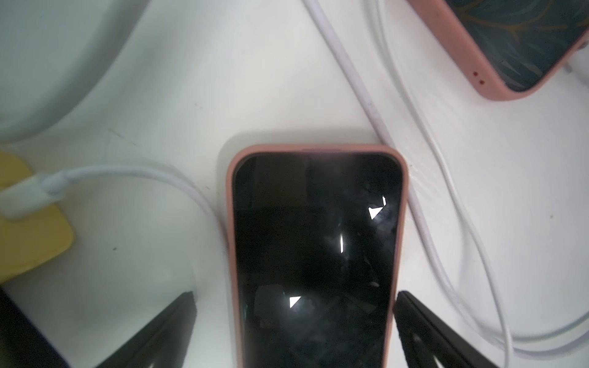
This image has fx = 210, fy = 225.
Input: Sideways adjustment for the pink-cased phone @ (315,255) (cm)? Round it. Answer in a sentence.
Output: The left-right offset of the pink-cased phone @ (315,255) with respect to the end effector is 1 centimeter to the right.
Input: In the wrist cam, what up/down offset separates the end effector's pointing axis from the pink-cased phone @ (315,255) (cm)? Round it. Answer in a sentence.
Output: Seen from the wrist camera, the pink-cased phone @ (315,255) sits off the gripper axis vertically, at 2 centimeters up.
